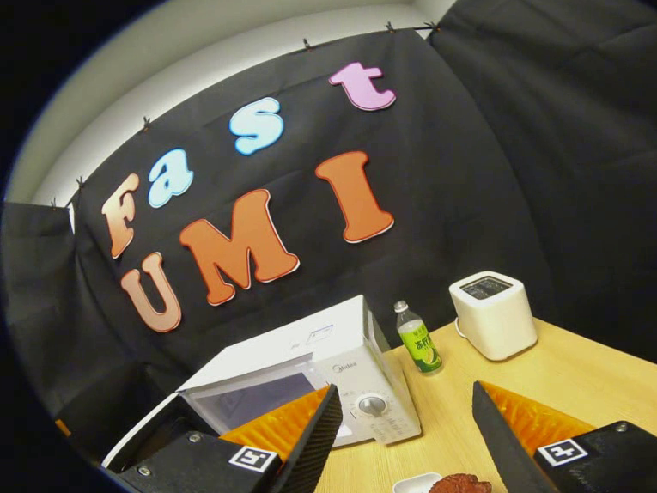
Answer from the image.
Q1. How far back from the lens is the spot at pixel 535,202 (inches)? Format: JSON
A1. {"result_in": 28.3}

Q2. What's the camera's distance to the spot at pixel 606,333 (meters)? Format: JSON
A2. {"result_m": 0.488}

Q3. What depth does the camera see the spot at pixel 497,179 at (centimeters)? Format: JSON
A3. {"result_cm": 78.0}

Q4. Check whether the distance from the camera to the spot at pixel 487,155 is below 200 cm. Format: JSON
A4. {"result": true}

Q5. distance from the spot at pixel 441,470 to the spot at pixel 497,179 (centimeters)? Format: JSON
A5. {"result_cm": 94.8}

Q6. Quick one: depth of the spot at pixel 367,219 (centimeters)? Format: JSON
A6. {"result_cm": 82.6}

